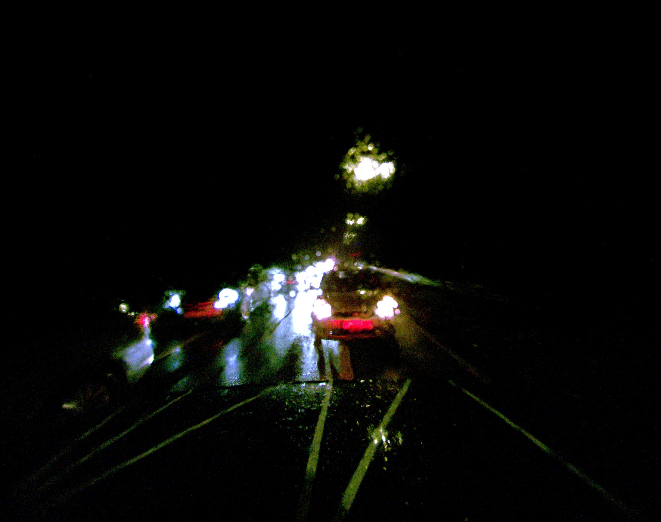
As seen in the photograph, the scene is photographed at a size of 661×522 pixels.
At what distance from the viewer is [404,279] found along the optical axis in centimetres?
1204

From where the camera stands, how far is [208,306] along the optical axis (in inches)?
221

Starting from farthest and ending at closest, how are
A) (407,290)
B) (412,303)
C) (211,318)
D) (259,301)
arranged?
1. (407,290)
2. (412,303)
3. (259,301)
4. (211,318)

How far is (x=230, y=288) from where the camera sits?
6738 millimetres

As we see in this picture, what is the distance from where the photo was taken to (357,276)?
5.39 m

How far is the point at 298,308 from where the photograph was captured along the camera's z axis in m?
8.61

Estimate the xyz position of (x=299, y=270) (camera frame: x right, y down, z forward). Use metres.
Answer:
(-1.91, 0.43, 13.77)

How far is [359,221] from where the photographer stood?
51.8 meters

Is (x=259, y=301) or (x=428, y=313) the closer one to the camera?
(x=428, y=313)

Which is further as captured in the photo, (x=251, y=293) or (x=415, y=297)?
(x=415, y=297)

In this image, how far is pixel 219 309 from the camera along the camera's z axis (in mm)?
5717

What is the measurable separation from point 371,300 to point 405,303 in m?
4.31

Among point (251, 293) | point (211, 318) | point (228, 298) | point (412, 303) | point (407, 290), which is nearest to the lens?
point (211, 318)

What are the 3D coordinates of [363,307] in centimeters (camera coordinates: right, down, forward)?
(56, 78, 418)

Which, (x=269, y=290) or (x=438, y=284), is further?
(x=269, y=290)

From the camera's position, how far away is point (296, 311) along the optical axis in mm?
8023

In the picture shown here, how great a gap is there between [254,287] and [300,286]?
659 cm

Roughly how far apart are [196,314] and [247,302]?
1.37 meters

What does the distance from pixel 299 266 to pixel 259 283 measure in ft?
19.4

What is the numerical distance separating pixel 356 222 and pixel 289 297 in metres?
40.7

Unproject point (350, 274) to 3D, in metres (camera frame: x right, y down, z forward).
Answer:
(0.44, 0.27, 5.65)

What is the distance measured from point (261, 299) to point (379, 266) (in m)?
14.2

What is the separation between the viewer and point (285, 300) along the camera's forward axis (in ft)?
44.1
